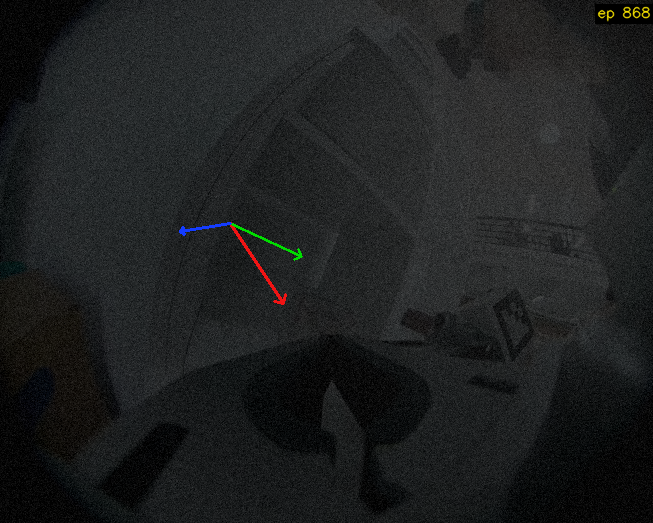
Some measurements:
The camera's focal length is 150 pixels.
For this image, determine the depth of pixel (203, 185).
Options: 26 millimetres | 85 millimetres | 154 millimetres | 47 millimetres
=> 85 millimetres
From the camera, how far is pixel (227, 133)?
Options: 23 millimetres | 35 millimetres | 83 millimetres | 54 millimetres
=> 83 millimetres
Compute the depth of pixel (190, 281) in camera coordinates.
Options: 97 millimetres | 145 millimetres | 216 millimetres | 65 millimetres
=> 97 millimetres
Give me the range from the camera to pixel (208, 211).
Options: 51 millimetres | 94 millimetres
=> 94 millimetres
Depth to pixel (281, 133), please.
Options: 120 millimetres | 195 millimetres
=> 120 millimetres
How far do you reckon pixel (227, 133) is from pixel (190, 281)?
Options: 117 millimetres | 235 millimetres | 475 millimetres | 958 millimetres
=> 117 millimetres
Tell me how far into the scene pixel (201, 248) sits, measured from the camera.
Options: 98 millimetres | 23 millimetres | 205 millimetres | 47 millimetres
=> 98 millimetres
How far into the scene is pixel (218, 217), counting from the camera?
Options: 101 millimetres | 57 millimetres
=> 101 millimetres
